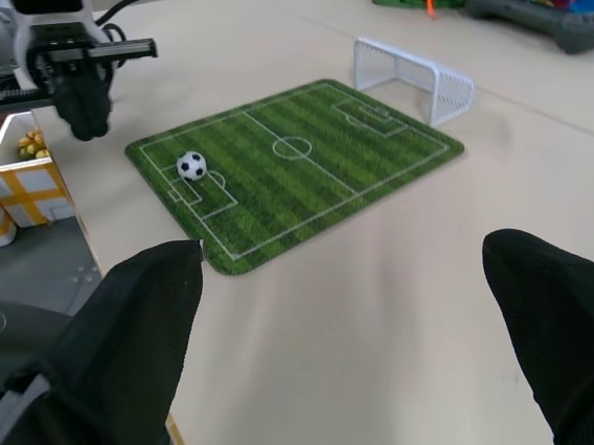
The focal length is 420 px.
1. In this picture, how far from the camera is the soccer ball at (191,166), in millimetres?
317 mm
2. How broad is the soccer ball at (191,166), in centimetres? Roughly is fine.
2 cm
